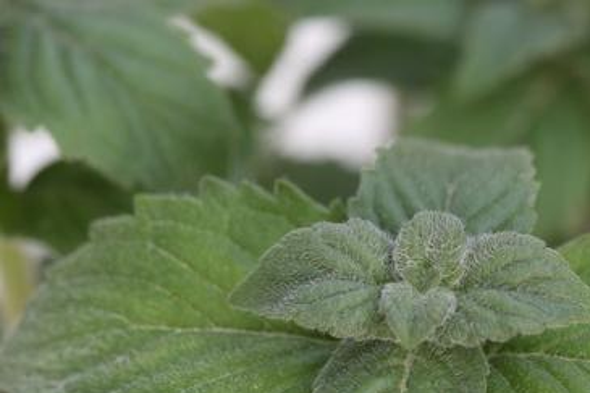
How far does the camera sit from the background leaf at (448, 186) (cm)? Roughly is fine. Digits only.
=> 25
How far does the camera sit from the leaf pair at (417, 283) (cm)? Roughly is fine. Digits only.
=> 22
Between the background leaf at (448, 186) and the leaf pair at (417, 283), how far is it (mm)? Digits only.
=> 24
